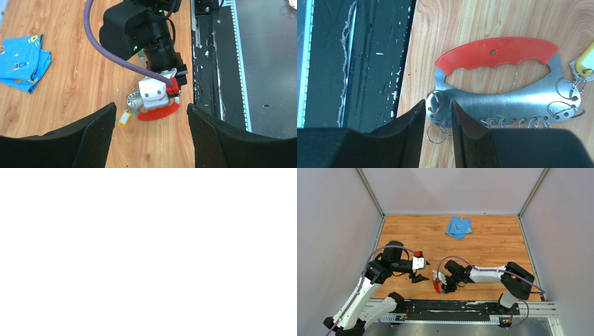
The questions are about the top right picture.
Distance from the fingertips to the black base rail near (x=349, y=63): 118 mm.
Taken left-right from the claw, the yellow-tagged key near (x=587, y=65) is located 139 mm right.
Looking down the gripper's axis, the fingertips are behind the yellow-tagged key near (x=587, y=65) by 22 mm.
